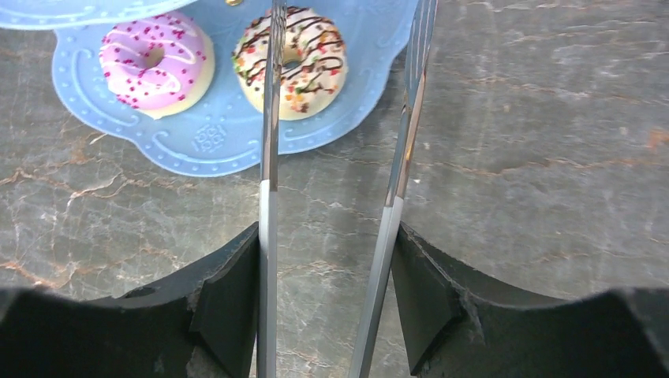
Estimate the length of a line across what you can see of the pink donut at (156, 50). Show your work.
True size: about 6.5 cm
Edges: (106, 78), (212, 54)
Size in pixels = sqrt((212 - 106)^2 + (78 - 54)^2) = 109 px
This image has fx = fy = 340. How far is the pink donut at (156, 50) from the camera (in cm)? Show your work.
Distance from the camera = focal length * true size / size in pixels = 340 * 6.5 / 109 = 20.3 cm
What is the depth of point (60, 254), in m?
0.235
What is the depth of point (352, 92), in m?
0.216
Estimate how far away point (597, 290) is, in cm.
20.4
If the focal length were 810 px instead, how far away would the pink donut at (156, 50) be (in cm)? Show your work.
Distance from the camera = focal length * true size / size in pixels = 810 * 6.5 / 109 = 48.3 cm
